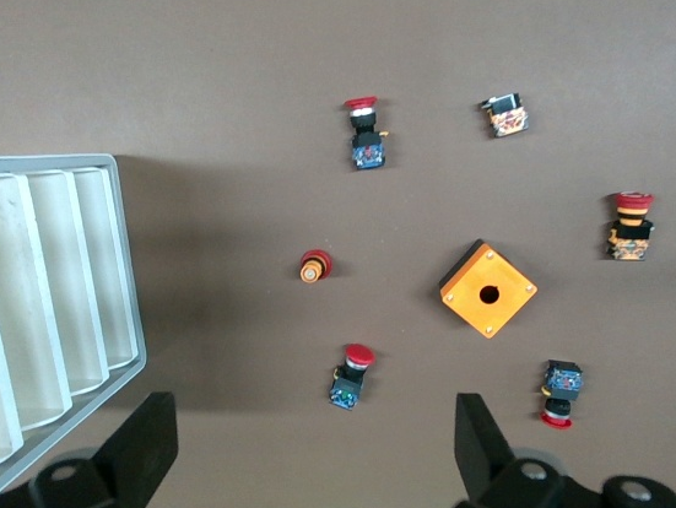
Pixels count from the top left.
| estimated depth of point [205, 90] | 57cm |
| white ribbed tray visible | Yes |
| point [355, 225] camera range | 58cm |
